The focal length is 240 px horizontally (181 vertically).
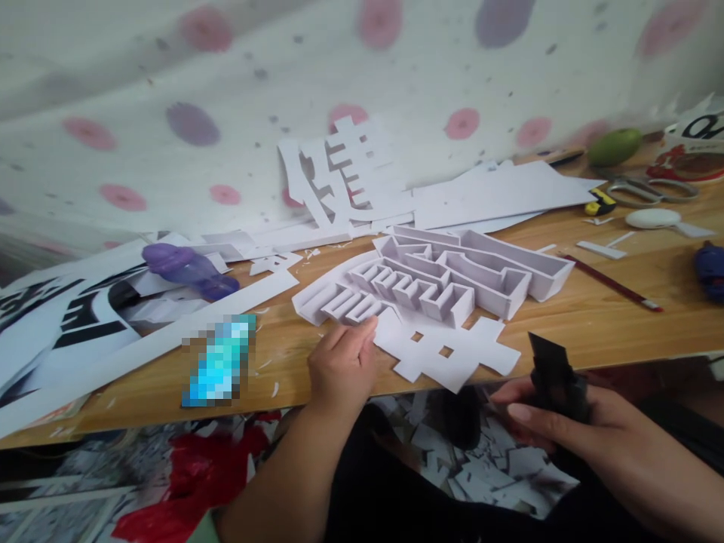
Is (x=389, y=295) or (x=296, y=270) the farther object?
(x=296, y=270)

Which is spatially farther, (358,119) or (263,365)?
(358,119)

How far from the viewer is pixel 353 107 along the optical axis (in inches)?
18.62

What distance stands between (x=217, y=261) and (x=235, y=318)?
270mm

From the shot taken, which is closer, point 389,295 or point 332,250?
point 389,295

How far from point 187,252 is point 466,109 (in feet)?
2.200

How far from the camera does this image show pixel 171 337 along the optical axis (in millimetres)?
455

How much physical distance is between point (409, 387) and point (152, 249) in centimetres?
48.4

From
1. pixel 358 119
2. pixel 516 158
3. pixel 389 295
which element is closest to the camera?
pixel 389 295

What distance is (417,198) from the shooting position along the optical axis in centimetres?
55.1

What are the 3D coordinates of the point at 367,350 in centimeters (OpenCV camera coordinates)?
(0.6, 11.5, 25.9)

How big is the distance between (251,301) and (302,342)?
0.553 ft

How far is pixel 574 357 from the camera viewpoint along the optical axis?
232 mm

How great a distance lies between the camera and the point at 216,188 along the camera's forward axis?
0.610 meters

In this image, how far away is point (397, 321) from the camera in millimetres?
325

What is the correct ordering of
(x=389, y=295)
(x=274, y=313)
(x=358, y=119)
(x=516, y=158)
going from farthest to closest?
1. (x=516, y=158)
2. (x=358, y=119)
3. (x=274, y=313)
4. (x=389, y=295)

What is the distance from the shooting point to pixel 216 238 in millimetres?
665

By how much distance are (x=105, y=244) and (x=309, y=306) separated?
2.660ft

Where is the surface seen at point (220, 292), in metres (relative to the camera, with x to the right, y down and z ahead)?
(-0.283, 0.055, 0.493)

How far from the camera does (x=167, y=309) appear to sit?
0.496m

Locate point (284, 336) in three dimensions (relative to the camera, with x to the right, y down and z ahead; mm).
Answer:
(-121, 137, 383)

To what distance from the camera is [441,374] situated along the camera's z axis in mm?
256

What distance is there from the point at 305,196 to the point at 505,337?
0.546 metres
